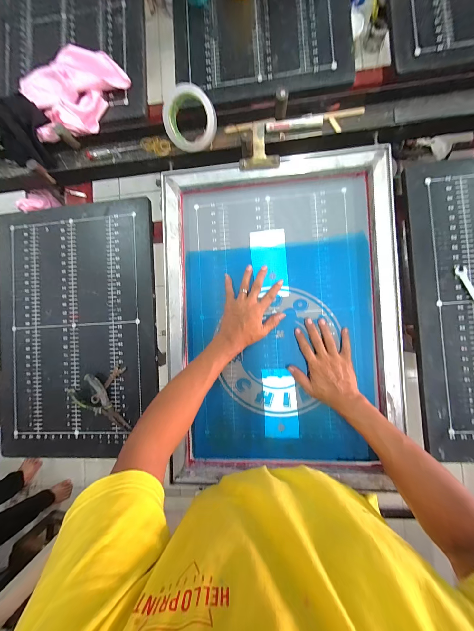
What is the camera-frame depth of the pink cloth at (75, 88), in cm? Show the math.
Edges: (37, 137), (125, 72)
Real size parallel to the image plane ≈ 25.2 cm
Size in the image = √((125 - 37)² + (137 - 72)²) = 109 px
Focal length ≈ 230 px
Distance = focal length · real size / size in the image = 230 · 25.2 / 109 = 53.2 cm
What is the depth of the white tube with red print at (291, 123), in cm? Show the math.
Edges: (265, 126), (323, 121)
Real size parallel to the image plane ≈ 12.3 cm
Size in the image = √((323 - 265)² + (126 - 121)²) = 58 px
Distance = focal length · real size / size in the image = 230 · 12.3 / 58 = 48.8 cm
